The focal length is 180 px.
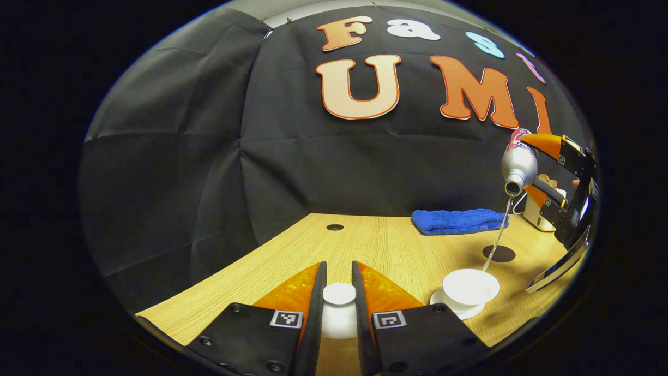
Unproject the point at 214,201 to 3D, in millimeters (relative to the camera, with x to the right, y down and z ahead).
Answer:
(-434, 52, 522)

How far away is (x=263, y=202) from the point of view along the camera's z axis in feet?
2.28

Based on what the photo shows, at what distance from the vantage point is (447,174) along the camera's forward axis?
53.1cm

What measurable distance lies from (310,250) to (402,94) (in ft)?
2.05

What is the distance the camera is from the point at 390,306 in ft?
0.23

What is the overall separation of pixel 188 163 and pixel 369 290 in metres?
0.61

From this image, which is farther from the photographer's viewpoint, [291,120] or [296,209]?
[296,209]

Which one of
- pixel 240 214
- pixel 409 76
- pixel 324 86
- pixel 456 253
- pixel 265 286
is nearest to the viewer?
pixel 265 286

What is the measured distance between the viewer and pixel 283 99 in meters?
0.59

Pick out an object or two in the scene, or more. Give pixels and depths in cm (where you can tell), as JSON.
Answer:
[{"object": "wooden table", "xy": [390, 250], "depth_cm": 39.2}, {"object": "folded blue cloth", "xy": [458, 220], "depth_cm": 46.3}, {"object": "open white teacup", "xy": [470, 286]}, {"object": "coaster", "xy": [499, 253]}, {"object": "small white box", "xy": [536, 219]}, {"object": "silver water bottle", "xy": [520, 164]}]

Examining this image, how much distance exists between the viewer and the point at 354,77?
1.704 ft

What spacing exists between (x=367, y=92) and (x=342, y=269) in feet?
2.02

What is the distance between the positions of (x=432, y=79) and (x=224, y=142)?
0.80 metres

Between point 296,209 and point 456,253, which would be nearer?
point 456,253

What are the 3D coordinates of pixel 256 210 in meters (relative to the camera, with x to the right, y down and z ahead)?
(-0.340, 0.108, 0.700)

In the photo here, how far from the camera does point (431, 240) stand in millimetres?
413

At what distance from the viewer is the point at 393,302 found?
7.4 cm

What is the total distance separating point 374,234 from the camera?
503mm
